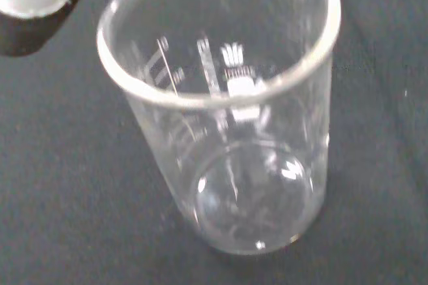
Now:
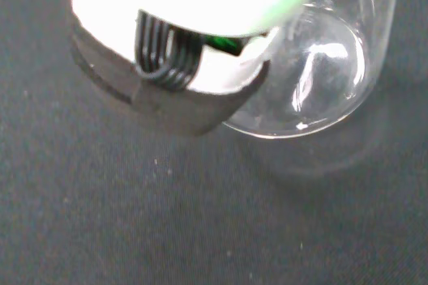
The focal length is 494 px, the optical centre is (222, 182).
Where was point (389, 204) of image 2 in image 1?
[344, 254]
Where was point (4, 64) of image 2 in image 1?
[34, 129]
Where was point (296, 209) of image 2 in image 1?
[270, 256]
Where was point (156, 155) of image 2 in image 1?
[159, 210]
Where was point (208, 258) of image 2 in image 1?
out of view
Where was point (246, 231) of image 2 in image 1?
[230, 275]
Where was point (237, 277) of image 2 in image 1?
out of view
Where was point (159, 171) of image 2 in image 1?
[160, 223]
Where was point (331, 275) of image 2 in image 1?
out of view
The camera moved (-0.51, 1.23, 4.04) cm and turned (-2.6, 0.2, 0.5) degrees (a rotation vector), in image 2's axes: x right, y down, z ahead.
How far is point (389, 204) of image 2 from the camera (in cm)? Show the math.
Same point in image 1: (344, 254)
Lens distortion: small
With the camera's turn undone = (344, 254) rotated by (2.6, -0.2, -0.5) degrees = (342, 230)
Disparity in x = 342 - 389 = -47 px
Pixels from centre = 342 - 222 = 120 px
Depth = (focal length * move right - pixels from centre * move ahead) / disparity = (494 * (-0.51) - 120 * 4.04) / (-47) = (-251.94 - 484.8) / (-47) = -736.74 / (-47) = 15.7 cm
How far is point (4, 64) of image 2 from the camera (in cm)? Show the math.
Same point in image 1: (34, 129)
Lens distortion: small
With the camera's turn undone = (34, 129) rotated by (2.6, -0.2, -0.5) degrees = (30, 108)
Disparity in y = 108 - 64 = 44 px
Pixels from centre = 108 - 182 = -74 px
Depth = (focal length * move down - pixels from centre * move ahead) / disparity = (494 * 1.23 - (-74) * 4.04) / 44 = (607.62 - (-298.96)) / 44 = 906.58 / 44 = 20.6 cm
